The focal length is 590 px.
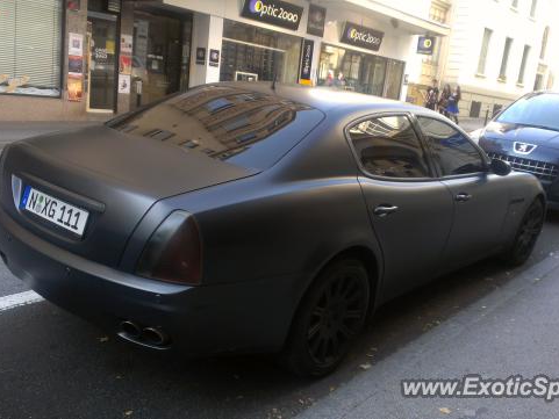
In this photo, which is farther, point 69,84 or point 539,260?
point 69,84

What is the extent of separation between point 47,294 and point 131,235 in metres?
0.68

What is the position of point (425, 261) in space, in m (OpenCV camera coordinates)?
(0.98, 0.35, 3.89)

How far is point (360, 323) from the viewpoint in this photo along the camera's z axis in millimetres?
3415

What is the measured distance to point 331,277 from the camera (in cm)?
305

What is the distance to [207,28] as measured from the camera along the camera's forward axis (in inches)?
630

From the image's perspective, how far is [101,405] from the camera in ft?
9.30

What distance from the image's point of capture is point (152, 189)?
261cm

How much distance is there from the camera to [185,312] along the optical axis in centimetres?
250

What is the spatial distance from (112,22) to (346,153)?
42.4 ft

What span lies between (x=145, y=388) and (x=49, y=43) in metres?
12.2

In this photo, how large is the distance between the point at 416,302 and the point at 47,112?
37.4 ft

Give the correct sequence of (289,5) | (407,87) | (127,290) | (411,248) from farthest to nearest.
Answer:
(407,87) > (289,5) > (411,248) > (127,290)

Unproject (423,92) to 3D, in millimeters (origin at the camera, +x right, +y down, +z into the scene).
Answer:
(6757, -5505, 27134)

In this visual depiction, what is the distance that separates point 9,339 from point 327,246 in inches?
74.6

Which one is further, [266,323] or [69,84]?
[69,84]

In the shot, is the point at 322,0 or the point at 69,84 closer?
the point at 69,84

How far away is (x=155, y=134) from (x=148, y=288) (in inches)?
45.7

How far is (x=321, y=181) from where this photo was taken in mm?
3028

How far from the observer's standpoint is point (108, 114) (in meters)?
15.0

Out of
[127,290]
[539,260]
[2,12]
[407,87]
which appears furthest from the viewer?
[407,87]

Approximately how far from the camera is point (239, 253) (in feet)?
8.50

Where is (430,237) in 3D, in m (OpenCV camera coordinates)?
(1.00, 0.19, 3.84)
